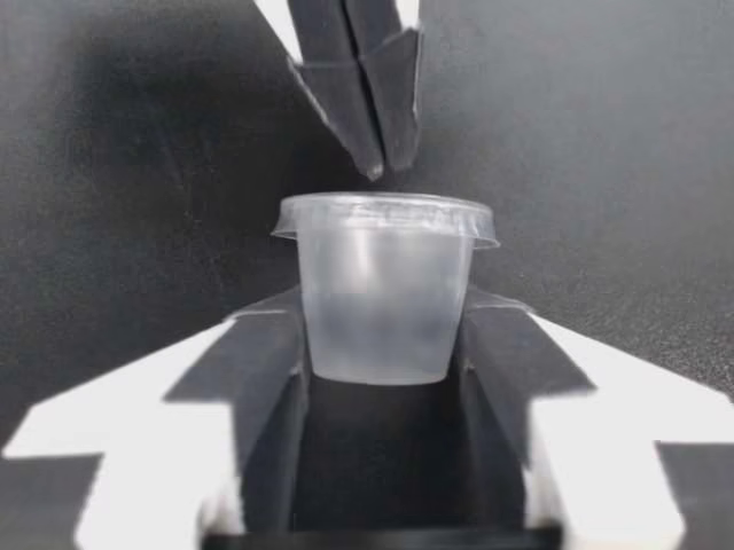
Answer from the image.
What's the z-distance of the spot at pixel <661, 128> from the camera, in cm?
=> 17.9 centimeters
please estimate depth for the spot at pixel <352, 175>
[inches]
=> 6.5 inches
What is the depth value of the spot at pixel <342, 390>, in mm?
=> 149 millimeters
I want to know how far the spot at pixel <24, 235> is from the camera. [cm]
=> 15.2 centimeters
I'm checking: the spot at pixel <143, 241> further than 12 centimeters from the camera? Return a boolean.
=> true
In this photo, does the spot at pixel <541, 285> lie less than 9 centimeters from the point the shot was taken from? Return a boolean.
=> false
